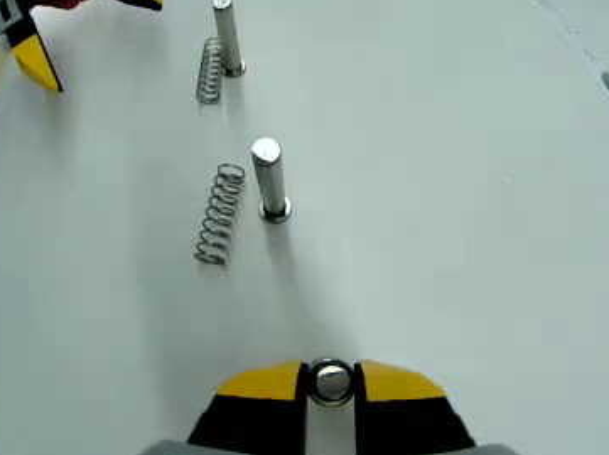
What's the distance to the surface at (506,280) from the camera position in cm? about 17.2 cm
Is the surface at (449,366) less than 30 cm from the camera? yes
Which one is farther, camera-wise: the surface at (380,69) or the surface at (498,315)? the surface at (380,69)
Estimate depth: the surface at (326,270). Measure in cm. about 17.5 cm
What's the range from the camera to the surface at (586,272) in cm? about 17.2 cm
